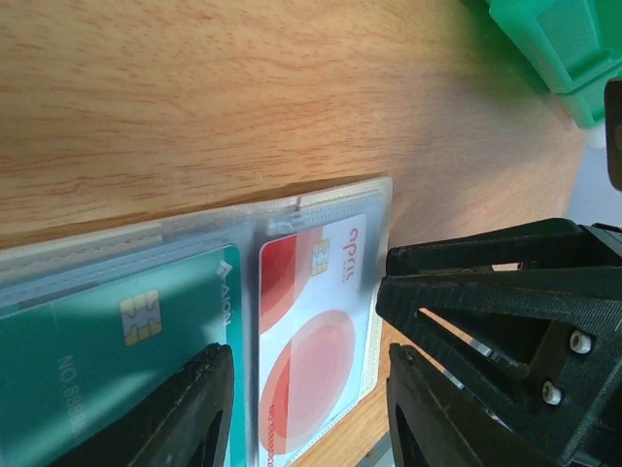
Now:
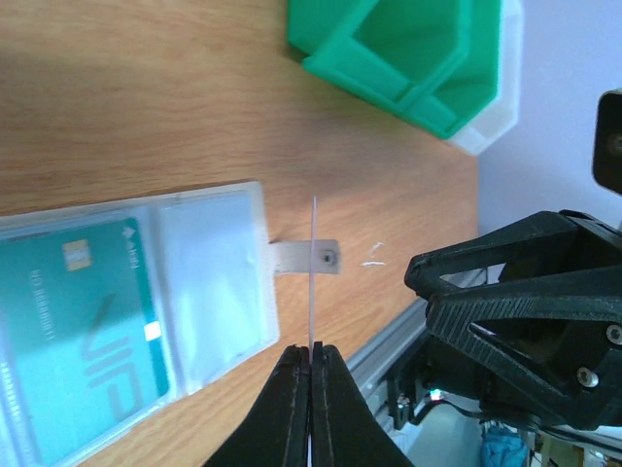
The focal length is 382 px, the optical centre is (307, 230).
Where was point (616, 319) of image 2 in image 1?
moved
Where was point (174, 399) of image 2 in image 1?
out of view
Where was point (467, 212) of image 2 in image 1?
[560, 210]
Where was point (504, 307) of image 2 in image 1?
moved
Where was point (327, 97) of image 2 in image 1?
[477, 59]
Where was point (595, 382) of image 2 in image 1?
moved
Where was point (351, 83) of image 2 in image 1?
[541, 44]
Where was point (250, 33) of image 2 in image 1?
out of view
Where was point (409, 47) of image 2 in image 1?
out of view
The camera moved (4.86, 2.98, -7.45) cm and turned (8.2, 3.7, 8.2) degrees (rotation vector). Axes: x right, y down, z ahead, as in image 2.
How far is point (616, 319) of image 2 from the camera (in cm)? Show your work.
In image 1: it moved, so can't triangulate
Estimated depth ≈ 12.6 cm
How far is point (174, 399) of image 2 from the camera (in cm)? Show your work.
In image 1: out of view, so can't triangulate
Estimated depth ≈ 18.5 cm
